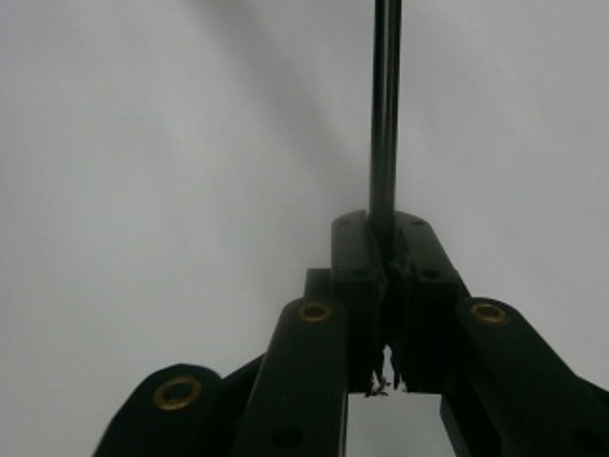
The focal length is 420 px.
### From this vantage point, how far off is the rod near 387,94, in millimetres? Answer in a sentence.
From where the picture was taken, the rod near 387,94 is about 97 millimetres away.

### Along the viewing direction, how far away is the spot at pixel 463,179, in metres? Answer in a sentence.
The camera sees the spot at pixel 463,179 at a depth of 0.208 metres.

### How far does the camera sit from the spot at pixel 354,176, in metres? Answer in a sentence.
The spot at pixel 354,176 sits 0.201 metres from the camera.

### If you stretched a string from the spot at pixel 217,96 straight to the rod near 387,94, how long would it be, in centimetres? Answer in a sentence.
Measured point to point, the spot at pixel 217,96 and the rod near 387,94 are 12.8 centimetres apart.

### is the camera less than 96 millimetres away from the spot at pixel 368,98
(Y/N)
N

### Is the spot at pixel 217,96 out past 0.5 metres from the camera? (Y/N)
N

